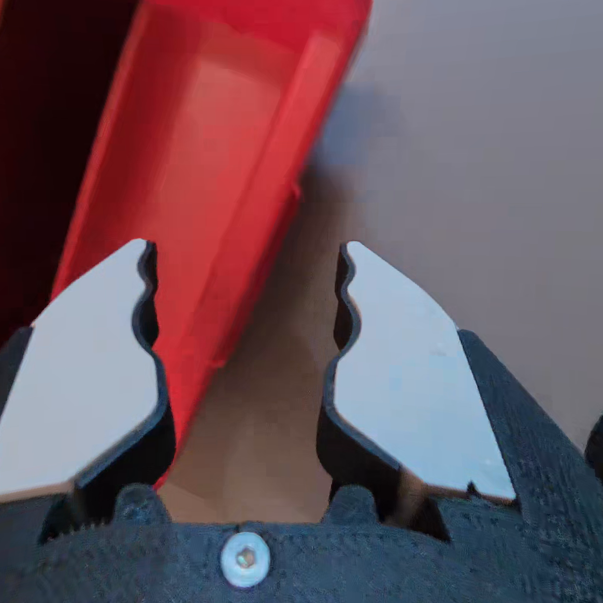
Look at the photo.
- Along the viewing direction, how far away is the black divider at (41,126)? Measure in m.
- Roughly 0.15 metres.
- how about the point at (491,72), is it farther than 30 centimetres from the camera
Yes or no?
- No.
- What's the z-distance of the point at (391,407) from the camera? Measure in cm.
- Roughly 8 centimetres.
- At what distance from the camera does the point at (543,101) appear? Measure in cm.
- Roughly 18 centimetres.
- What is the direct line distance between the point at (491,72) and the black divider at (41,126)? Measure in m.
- Roughly 0.18 metres.
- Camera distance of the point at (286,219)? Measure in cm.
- Roughly 18 centimetres.
